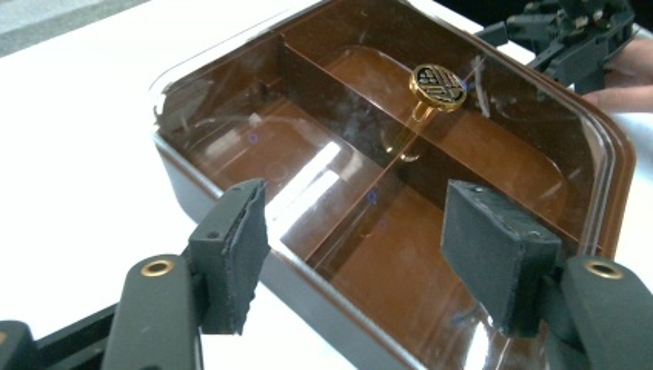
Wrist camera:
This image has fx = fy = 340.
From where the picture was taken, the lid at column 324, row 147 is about 26.3 centimeters away.
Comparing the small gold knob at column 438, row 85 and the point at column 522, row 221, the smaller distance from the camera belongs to the point at column 522, row 221.
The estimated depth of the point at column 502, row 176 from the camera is 27.8 centimeters.
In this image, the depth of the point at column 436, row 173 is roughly 24.0 centimeters.
